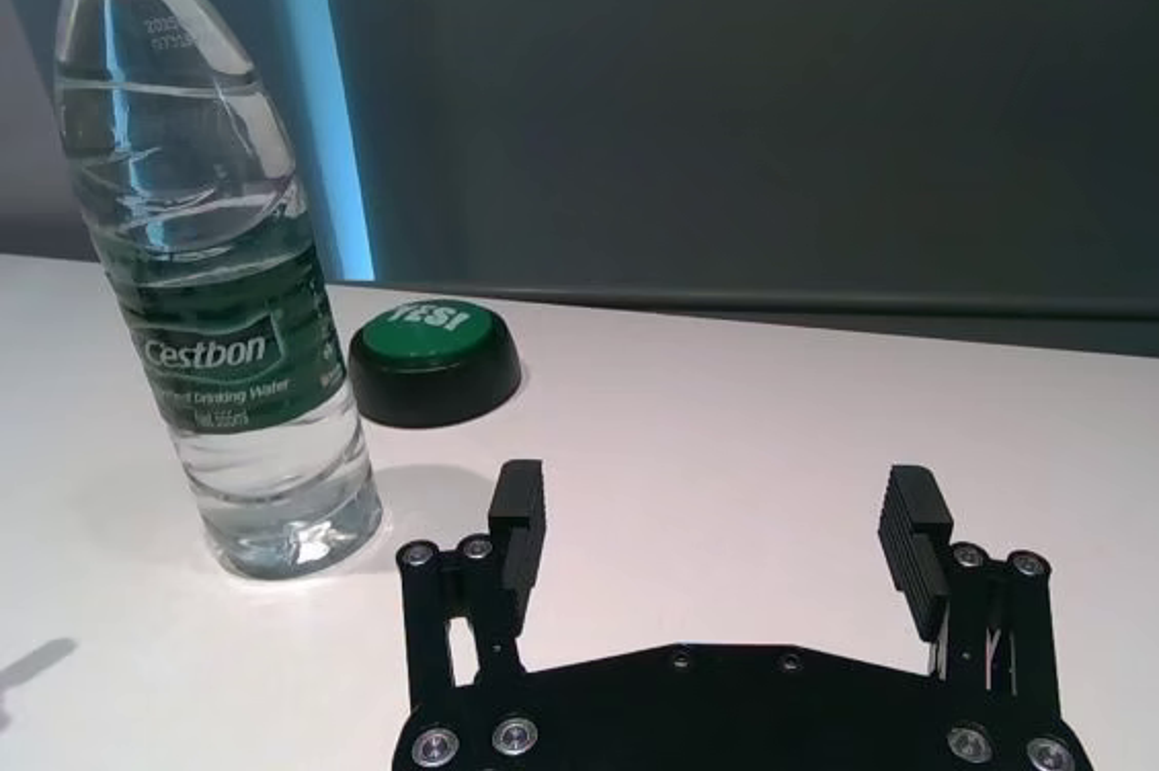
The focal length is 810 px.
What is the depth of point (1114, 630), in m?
0.266
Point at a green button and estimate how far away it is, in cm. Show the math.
Position in the image: (440, 331)
Edge pixels: (364, 332), (489, 332)
Apparent size = 489 - 364 = 125 px
Actual size ≈ 5.9 cm
Depth = focal length · actual size / apparent size = 810 · 5.9 / 125 = 38.2 cm
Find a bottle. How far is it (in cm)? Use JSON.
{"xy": [175, 142], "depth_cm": 21.2}
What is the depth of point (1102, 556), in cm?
29.6
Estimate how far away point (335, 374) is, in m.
0.272
